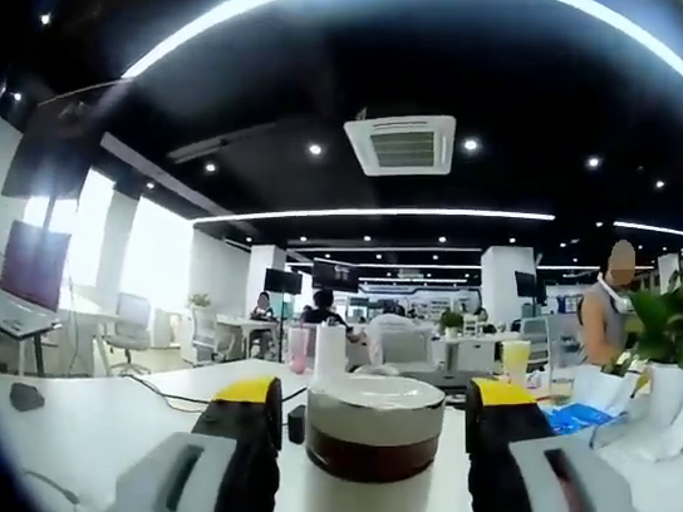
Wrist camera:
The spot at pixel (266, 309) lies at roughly 168.8 in from the camera.
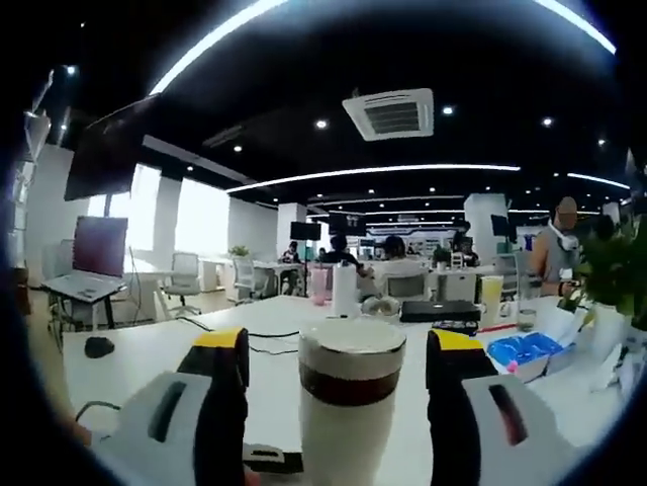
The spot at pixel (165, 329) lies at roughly 18.0 in from the camera.
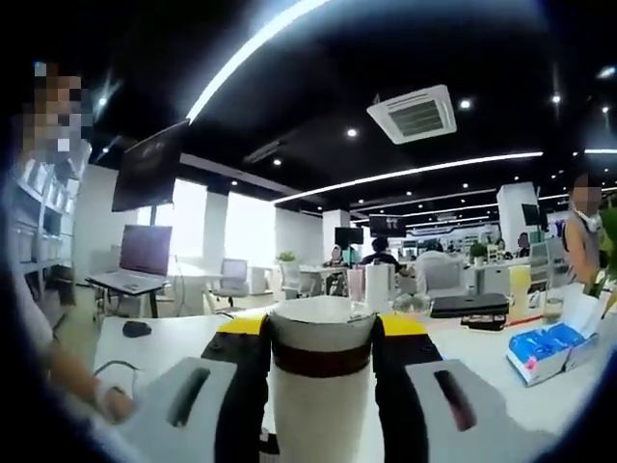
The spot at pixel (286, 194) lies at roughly 218.4 in from the camera.
